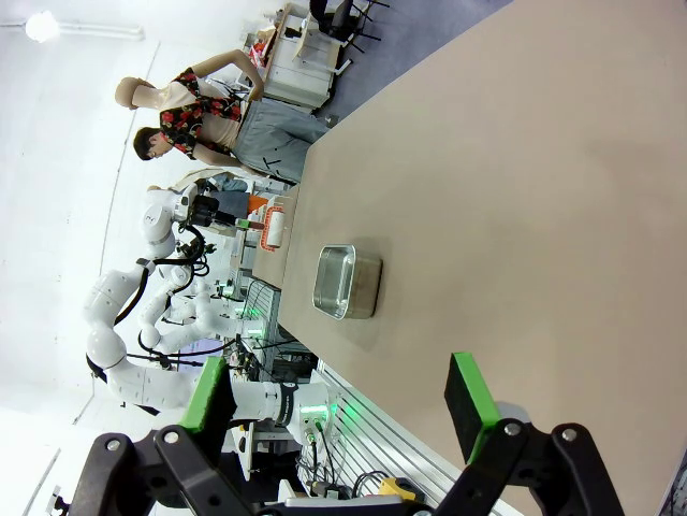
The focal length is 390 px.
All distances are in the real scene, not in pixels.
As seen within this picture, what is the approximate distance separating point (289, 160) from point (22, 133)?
13.871 ft

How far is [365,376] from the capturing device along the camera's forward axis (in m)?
0.635

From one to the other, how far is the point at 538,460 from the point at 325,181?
3.202 ft

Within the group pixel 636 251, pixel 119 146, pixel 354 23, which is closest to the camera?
pixel 636 251

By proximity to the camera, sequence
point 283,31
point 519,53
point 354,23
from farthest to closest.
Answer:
point 283,31 > point 354,23 > point 519,53

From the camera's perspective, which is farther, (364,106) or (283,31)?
(283,31)

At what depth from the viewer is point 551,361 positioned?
12.30 inches

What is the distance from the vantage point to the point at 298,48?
3451mm

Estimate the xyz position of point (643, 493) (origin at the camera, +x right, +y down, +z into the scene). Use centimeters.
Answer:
(22.4, 17.1, 19.0)

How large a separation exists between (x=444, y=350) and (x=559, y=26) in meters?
0.416

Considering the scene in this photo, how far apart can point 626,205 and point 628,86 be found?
0.115 metres

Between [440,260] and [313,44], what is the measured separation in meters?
3.937

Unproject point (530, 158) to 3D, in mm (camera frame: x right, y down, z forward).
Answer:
(199, -114, 374)

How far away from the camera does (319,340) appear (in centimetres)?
86.2

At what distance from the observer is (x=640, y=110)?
0.249 meters

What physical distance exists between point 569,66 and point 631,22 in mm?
93

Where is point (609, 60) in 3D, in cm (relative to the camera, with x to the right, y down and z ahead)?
(25.7, -19.8, 27.7)

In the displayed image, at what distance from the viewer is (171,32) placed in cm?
376.4

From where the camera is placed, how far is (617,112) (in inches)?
10.68

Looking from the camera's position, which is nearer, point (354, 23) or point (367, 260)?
point (367, 260)

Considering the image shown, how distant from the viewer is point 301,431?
1052 millimetres

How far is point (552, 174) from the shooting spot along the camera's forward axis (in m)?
0.345
